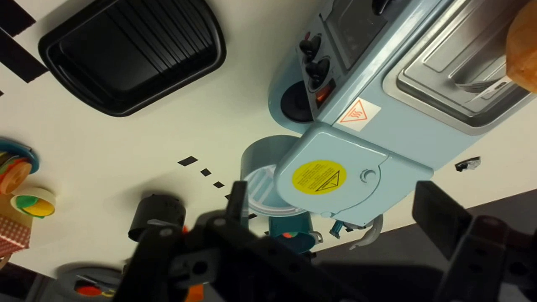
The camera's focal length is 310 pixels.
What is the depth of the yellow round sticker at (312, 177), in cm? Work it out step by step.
Physical span ≈ 6.3 cm
Edge pixels: (292, 177), (345, 177)
Apparent span = 345 - 292 = 53 px
Distance = focal length × physical span / apparent span = 310 × 6.3 / 53 = 36.8 cm
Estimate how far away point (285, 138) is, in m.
0.400
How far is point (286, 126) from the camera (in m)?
0.511
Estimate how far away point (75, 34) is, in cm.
43.2
